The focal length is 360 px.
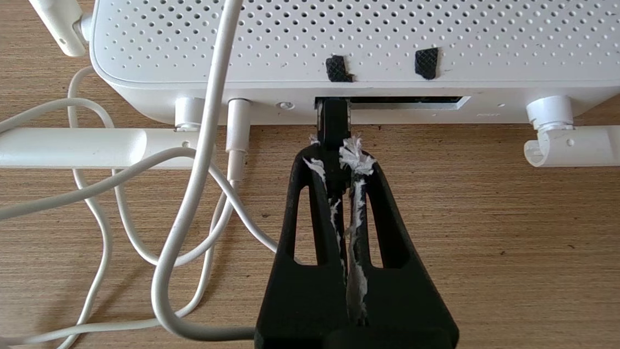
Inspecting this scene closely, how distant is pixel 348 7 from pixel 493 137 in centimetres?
9.6

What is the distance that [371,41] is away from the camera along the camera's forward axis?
11.9cm

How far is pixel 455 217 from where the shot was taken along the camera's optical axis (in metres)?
0.164

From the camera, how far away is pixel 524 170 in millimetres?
167

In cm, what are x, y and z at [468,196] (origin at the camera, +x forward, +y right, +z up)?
(16.5, 7.3, -1.0)

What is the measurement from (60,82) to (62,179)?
0.049 metres

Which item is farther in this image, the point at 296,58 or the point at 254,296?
the point at 254,296

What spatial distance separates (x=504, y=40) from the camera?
0.386 ft

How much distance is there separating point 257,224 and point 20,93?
135 millimetres

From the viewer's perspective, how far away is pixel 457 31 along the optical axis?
4.68 inches

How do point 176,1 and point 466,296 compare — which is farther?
point 466,296

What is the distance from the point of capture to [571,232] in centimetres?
16.2

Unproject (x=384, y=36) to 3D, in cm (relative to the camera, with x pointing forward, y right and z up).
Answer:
(11.9, 2.5, 4.6)

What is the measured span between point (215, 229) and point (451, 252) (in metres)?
0.105

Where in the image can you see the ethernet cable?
(332, 122)

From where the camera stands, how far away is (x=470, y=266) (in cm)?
15.9

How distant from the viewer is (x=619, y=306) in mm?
156
